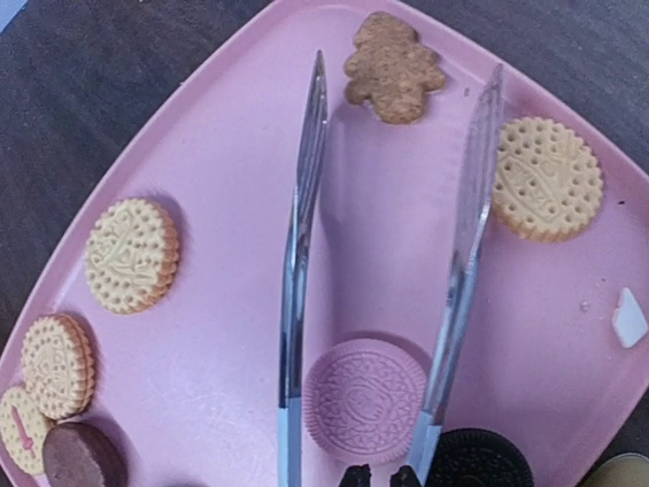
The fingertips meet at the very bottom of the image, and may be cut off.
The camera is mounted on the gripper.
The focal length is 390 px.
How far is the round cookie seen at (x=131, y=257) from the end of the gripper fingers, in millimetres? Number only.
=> 122
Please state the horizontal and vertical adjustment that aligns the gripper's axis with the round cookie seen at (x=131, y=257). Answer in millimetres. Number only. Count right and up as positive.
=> [-97, 39]
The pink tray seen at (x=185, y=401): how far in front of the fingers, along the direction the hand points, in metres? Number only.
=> 0.040
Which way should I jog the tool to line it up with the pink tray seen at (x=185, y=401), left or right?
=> left
